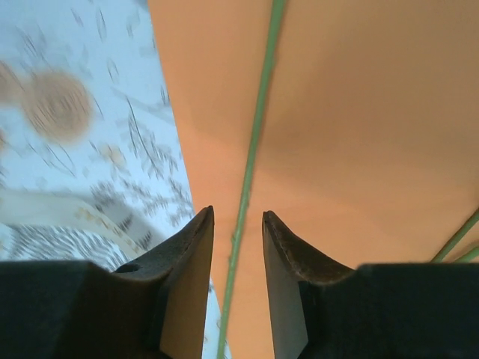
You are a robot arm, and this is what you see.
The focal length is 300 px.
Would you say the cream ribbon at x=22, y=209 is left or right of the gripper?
Confirmed: left.
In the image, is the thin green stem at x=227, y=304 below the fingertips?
Yes.
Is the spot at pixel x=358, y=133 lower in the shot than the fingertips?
No.
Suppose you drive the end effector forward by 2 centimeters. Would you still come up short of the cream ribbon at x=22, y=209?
yes
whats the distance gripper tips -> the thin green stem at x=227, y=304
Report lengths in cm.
10.8 centimeters in a straight line.
